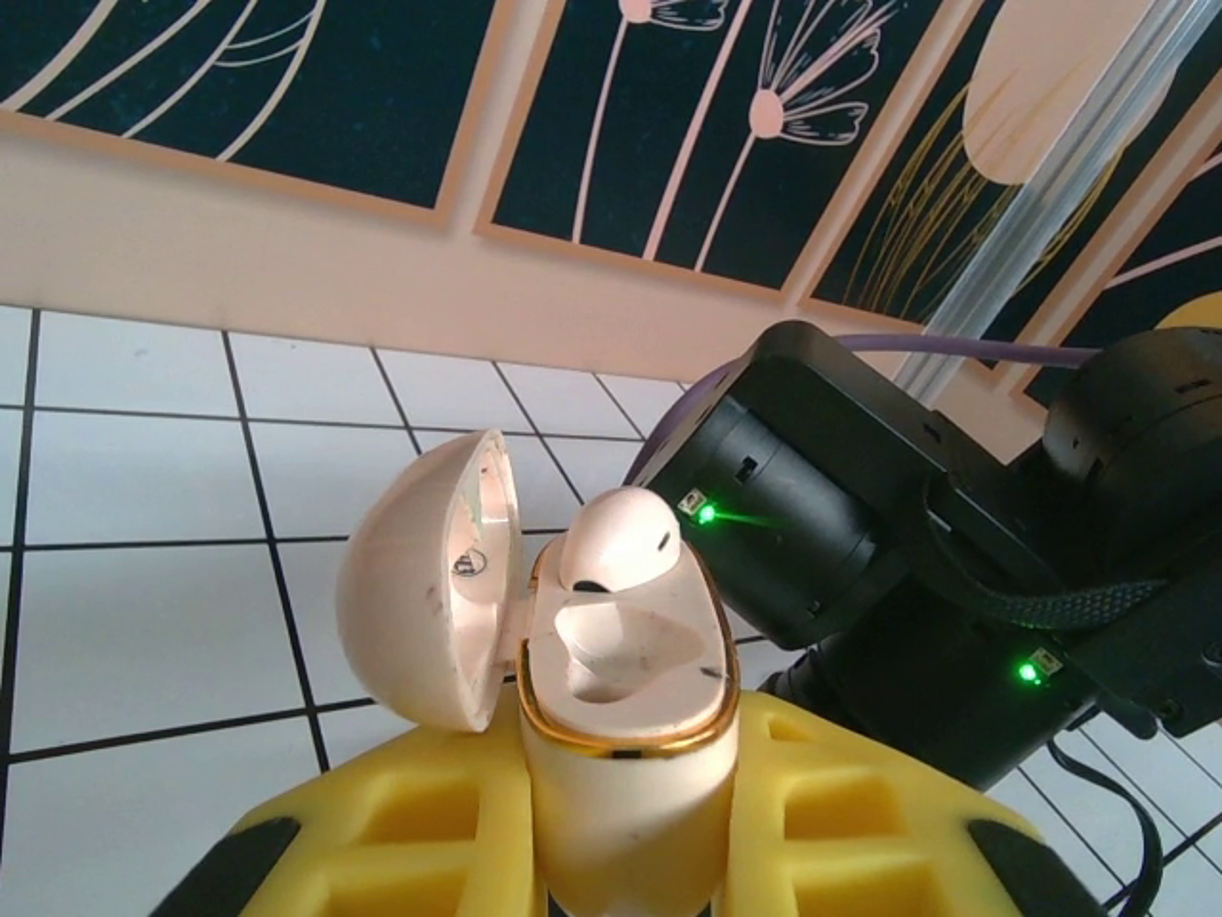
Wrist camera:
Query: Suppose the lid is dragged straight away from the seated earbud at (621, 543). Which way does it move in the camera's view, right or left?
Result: Left.
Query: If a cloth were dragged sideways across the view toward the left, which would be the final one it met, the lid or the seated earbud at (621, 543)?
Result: The lid.
